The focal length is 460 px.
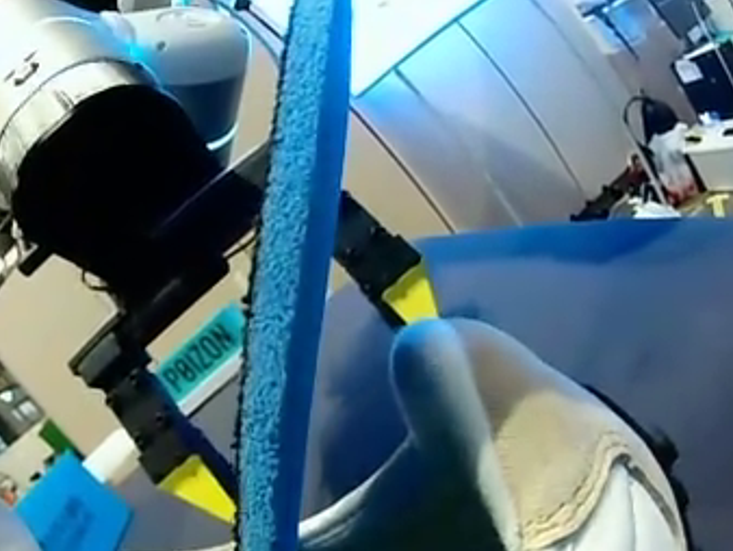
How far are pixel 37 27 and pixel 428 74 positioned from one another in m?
2.127

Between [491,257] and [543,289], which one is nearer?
[543,289]

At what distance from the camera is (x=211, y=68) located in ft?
0.931

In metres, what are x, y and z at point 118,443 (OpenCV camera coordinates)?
(-1.153, 0.754, 1.803)

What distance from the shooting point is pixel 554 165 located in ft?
7.375

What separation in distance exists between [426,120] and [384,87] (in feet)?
0.787

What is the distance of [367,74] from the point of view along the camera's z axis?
1.751m

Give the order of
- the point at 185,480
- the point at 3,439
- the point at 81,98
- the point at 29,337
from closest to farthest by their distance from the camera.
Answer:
the point at 81,98 < the point at 185,480 < the point at 29,337 < the point at 3,439

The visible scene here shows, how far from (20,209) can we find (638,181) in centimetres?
263.5

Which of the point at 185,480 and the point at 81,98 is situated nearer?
the point at 81,98

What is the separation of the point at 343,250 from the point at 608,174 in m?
2.636

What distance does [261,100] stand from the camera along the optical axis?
1.971 metres

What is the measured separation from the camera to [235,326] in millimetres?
1632

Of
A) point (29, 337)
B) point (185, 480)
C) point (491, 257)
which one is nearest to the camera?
point (185, 480)

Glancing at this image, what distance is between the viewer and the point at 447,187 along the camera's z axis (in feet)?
7.000

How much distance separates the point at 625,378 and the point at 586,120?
251.7 centimetres

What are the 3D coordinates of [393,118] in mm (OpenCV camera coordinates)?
(147, -739, 2064)

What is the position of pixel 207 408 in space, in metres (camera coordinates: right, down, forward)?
(-0.309, 0.255, 0.825)

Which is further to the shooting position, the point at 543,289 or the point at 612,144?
the point at 612,144

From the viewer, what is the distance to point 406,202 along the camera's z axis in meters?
2.093

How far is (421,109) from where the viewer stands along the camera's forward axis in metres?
2.083

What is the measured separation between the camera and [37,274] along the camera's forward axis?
2.027 meters

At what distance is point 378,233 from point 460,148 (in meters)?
2.112
